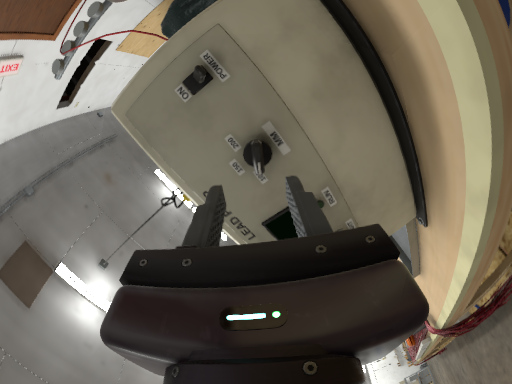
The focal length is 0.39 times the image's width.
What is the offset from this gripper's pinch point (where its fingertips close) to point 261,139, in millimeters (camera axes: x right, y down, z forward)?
(7, -60, 62)

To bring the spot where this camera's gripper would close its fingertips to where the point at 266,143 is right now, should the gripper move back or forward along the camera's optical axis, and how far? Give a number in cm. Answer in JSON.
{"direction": "forward", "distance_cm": 5.8}

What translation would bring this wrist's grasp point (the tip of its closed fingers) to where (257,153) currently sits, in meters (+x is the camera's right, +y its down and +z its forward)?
(0.002, -0.039, 0.042)

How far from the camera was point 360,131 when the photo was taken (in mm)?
227

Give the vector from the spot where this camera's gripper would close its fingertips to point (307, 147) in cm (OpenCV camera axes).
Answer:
(6.3, -5.3, 7.1)

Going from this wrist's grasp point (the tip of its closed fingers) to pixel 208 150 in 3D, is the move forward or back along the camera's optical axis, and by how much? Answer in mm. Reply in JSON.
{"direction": "forward", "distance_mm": 70}

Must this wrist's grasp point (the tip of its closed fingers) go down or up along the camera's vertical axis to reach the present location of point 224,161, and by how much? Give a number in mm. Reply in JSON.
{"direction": "up", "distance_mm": 36}

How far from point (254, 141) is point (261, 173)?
35 millimetres

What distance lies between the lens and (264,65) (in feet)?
0.626

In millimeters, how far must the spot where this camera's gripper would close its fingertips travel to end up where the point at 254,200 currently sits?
105

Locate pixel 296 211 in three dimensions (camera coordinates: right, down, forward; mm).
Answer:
(25, 12, 121)

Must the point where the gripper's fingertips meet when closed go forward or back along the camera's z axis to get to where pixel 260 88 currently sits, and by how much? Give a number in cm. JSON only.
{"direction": "forward", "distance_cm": 3.8}

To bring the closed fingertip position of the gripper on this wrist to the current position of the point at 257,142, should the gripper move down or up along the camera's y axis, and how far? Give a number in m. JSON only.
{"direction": "up", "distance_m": 0.051}

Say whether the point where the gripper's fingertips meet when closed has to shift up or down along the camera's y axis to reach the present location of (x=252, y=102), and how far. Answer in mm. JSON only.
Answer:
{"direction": "up", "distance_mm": 99}

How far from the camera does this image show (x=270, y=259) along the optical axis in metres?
0.068

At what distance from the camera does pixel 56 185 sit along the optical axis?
1.806 metres

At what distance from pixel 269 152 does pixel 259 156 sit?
0.080ft

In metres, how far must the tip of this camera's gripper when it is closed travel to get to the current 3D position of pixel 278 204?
0.114

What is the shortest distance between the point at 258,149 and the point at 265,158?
0.028 meters

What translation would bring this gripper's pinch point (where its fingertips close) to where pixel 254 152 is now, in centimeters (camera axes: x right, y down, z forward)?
(-0.1, -4.0, 4.2)
